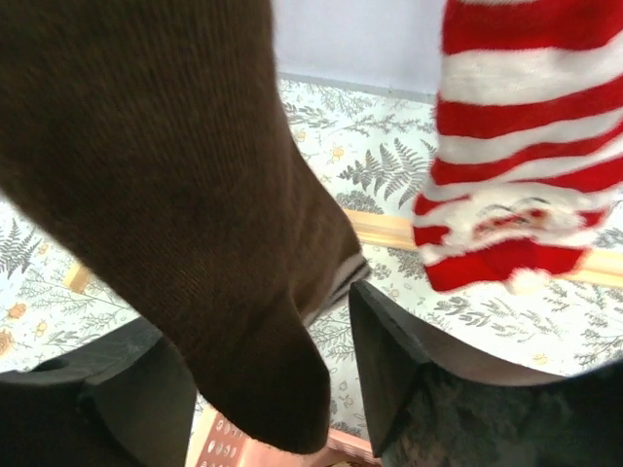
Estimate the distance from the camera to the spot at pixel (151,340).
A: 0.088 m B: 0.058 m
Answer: A: 0.088 m
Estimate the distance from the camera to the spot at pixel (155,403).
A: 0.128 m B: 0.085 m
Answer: B: 0.085 m
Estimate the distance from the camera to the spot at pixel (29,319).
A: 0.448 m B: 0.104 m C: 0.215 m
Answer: A: 0.448 m
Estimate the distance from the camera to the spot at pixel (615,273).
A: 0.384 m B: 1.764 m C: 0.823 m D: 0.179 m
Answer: A: 0.384 m
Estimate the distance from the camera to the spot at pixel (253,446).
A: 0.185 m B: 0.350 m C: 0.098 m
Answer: B: 0.350 m
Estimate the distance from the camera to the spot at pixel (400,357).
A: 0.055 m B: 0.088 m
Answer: B: 0.088 m
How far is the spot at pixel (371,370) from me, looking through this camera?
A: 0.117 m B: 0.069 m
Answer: A: 0.117 m
